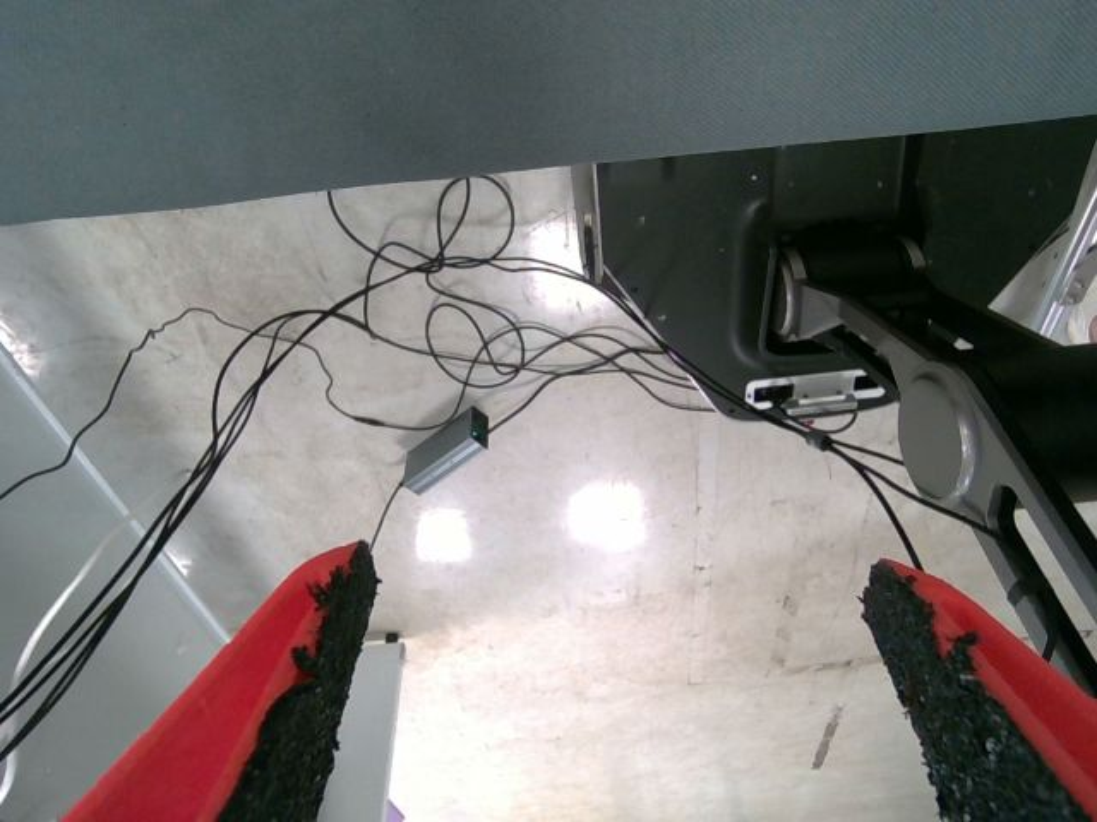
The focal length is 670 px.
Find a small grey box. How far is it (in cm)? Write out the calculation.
Location: (455, 444)
Edges: (402, 481), (487, 422)
Size in the image = √((487 - 402)² + (481 - 422)²) = 103 px
Real size ≈ 22.7 cm
Distance = focal length × real size / size in the image = 670 × 22.7 / 103 = 147.7 cm
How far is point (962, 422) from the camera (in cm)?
48.7
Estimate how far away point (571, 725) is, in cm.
253.9
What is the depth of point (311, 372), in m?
1.36
